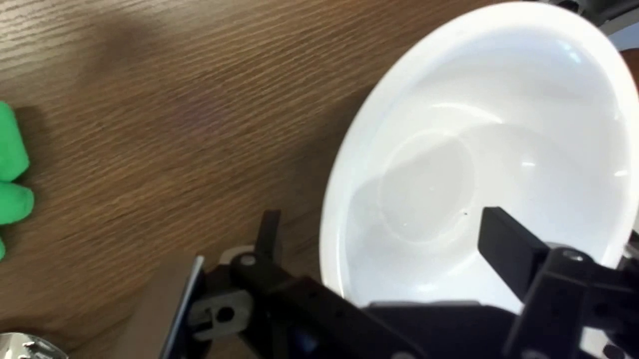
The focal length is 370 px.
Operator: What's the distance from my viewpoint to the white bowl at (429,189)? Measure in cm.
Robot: That's 23.7 cm.
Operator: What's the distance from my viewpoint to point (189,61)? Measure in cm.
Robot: That's 18.6 cm.
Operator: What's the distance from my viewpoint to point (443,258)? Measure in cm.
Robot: That's 24.7 cm.
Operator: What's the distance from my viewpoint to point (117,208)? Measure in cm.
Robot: That's 19.0 cm.
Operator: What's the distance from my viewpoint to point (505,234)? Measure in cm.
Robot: That's 14.2 cm.
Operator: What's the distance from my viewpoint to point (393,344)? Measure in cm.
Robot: That's 7.3 cm.
